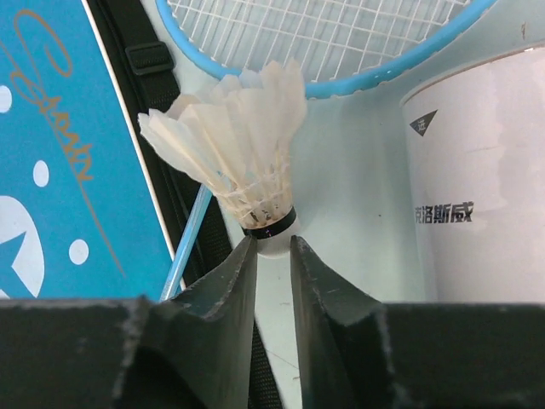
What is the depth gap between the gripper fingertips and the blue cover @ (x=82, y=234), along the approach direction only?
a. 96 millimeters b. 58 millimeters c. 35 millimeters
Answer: c
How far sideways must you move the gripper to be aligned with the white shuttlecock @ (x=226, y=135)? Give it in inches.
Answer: Left: 0.7 inches.
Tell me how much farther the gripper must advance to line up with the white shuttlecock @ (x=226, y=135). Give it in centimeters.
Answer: 1.5 centimeters.
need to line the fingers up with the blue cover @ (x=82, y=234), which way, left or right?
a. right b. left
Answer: b
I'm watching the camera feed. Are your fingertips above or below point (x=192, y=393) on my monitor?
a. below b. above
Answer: b
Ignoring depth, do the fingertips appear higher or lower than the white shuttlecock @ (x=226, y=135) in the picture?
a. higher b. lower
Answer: b
